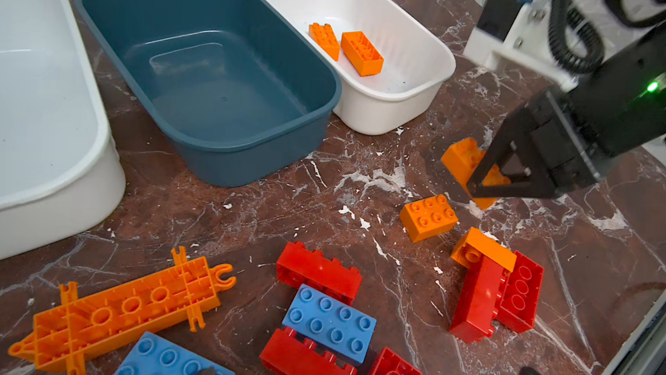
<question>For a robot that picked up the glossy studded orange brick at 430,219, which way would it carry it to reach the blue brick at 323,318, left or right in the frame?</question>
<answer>left</answer>
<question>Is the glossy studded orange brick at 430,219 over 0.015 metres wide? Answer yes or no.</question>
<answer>Yes</answer>
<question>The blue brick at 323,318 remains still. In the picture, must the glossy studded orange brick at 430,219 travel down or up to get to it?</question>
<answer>down</answer>
